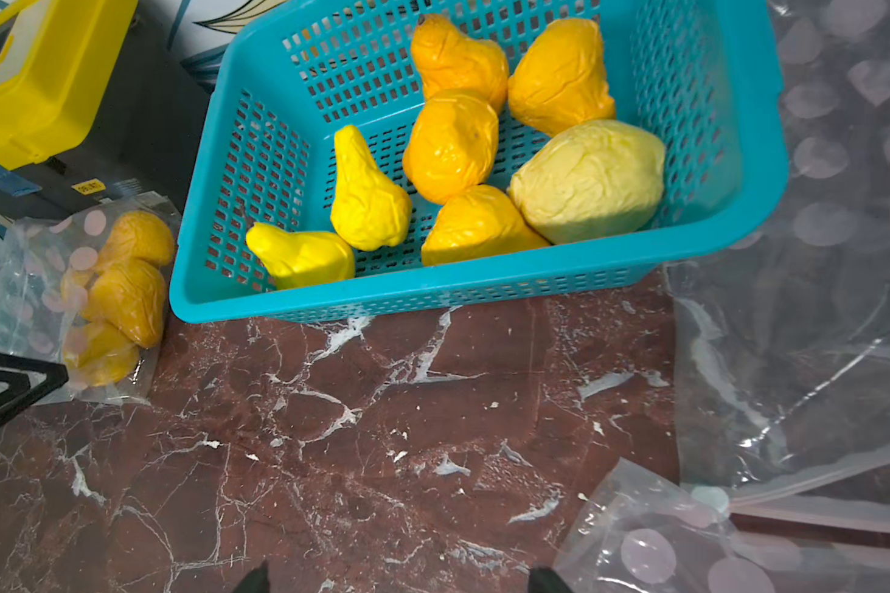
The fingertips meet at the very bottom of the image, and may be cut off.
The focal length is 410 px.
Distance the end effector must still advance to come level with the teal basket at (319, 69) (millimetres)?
381 mm
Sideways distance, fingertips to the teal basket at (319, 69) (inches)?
left 2.9 in
